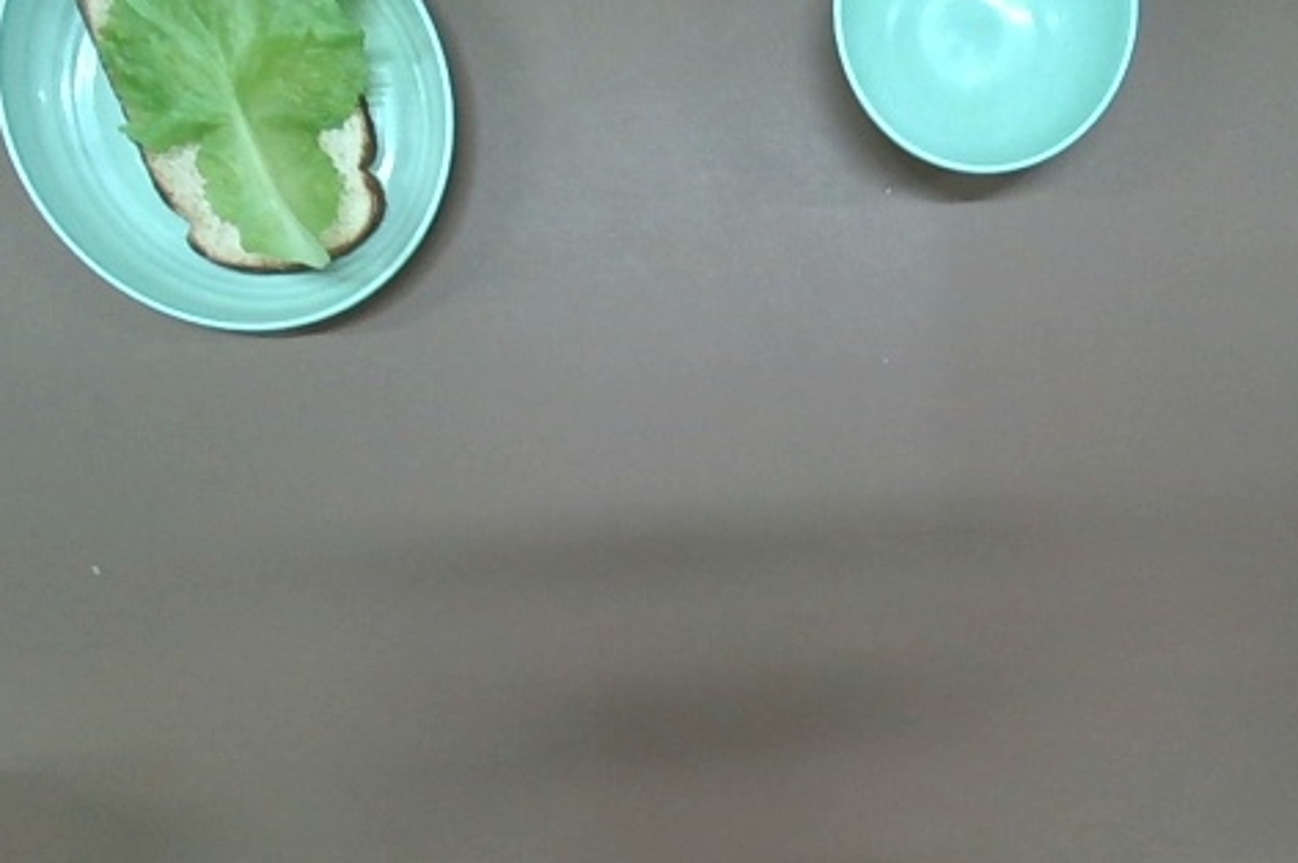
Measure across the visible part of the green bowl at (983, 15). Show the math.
Real size ≈ 13.2 cm
Edges: (837, 38), (1134, 38)
Apparent size = 1134 - 837 = 297 px
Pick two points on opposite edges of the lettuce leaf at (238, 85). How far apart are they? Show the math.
Real size ≈ 11.0 cm
Edges: (114, 85), (367, 85)
Apparent size = 367 - 114 = 253 px
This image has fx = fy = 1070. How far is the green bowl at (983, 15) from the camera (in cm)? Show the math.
Distance = focal length × real size / apparent size = 1070 × 13.2 / 297 = 47.6 cm
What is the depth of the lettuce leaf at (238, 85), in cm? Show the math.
Distance = focal length × real size / apparent size = 1070 × 11.0 / 253 = 46.5 cm
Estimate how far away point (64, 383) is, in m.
0.523
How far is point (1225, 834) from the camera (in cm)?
61.9
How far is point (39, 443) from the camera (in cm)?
52.8
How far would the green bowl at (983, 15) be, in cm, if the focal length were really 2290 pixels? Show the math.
Distance = focal length × real size / apparent size = 2290 × 13.2 / 297 = 101.8 cm
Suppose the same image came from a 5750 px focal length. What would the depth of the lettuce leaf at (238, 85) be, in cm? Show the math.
Distance = focal length × real size / apparent size = 5750 × 11.0 / 253 = 250.0 cm
